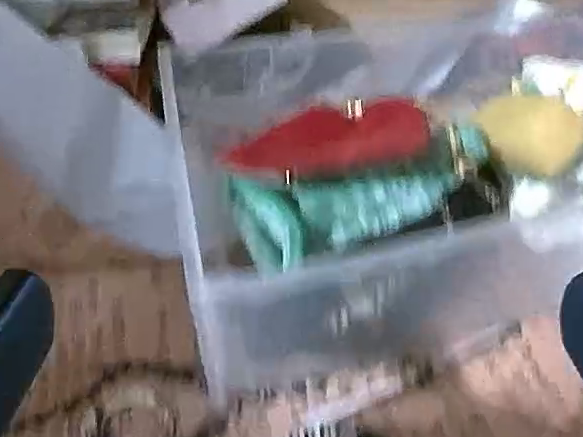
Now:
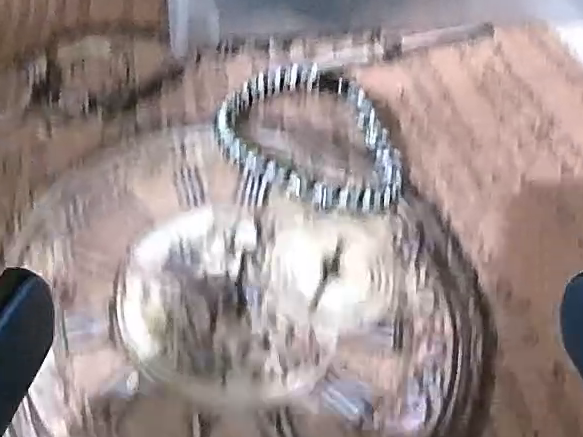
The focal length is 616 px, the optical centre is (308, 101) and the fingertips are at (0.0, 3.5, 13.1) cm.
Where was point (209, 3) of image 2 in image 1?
[243, 355]
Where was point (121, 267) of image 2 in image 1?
out of view
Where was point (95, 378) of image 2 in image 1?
out of view
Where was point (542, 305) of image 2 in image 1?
out of view
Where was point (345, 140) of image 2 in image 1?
out of view
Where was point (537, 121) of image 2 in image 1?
[565, 428]
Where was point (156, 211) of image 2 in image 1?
out of view
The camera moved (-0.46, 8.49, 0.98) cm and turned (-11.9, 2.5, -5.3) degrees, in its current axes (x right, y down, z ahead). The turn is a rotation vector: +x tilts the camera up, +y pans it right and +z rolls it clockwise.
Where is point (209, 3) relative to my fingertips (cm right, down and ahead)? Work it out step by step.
In image 1: (243, 355)
Lens distortion: too large to triangulate
Estimated depth ≈ 21.4 cm
Right of the camera = (x − centre x) × depth ÷ focal length = (209 − 308) × 21.4 ÷ 616 = -3.4 cm
Down from the camera = (y − centre y) × depth ÷ focal length = (3 − 101) × 21.4 ÷ 616 = -3.4 cm
Offset = (right, down, depth) − fingertips = (-3.4, -3.4, 21.4) − (0.0, 3.5, 13.1) = (-3.4, -6.9, 8.3) cm
Between the fingers? no
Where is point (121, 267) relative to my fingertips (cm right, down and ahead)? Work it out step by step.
In image 1: out of view, so can't triangulate
Estimated depth ≈ 15.6 cm
Right of the camera ≈ -5.0 cm
Down from the camera ≈ 4.5 cm
Offset = (right, down, depth) − fingertips = (-5.0, 4.5, 15.6) − (0.0, 3.5, 13.1) = (-5.0, 1.0, 2.5) cm
Between the fingers? no
